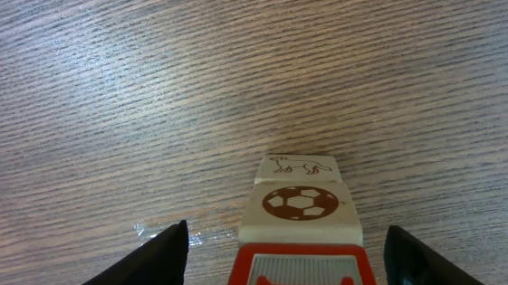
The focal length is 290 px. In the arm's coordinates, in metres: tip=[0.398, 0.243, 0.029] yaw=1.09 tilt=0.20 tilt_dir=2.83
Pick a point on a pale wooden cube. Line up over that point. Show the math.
Pale wooden cube: at (283, 167)
Where the gripper would land: (289, 187)
Error right in the picture ≈ -0.002 m
Error up in the picture ≈ 0.016 m
Picture right, in the arm's axes = (cos(yaw), sin(yaw)) = (cos(1.09), sin(1.09)) = (0.462, 0.887)
Picture up, in the arm's axes = (-sin(yaw), cos(yaw)) = (-0.887, 0.462)
Move = error right · picture right + error up · picture up = -0.002 · (0.462, 0.887) + 0.016 · (-0.887, 0.462) = (-0.015, 0.006) m
New position = tip + move = (0.398, 0.243) + (-0.015, 0.006) = (0.383, 0.249) m
Distance to move = √((-0.015)² + 0.006²) = 0.016 m
Lined up already (within 0.02 m)? 0.016 < 0.02, so yes
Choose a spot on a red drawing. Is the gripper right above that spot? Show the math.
Red drawing: at (293, 203)
Where the gripper would land: (289, 187)
Error right in the picture ≈ 0.003 m
Error up in the picture ≈ 0.016 m (as if seen from straight overhead; perspective puts the point's pixel below the landing spot)
Picture right, in the arm's axes = (cos(yaw), sin(yaw)) = (cos(1.09), sin(1.09)) = (0.462, 0.887)
Picture up, in the arm's axes = (-sin(yaw), cos(yaw)) = (-0.887, 0.462)
Move = error right · picture right + error up · picture up = 0.003 · (0.462, 0.887) + 0.016 · (-0.887, 0.462) = (-0.013, 0.010) m
New position = tip + move = (0.398, 0.243) + (-0.013, 0.010) = (0.385, 0.253) m
Distance to move = √((-0.013)² + 0.010²) = 0.016 m
Lined up (within 0.02 m)? 0.016 < 0.02, so yes
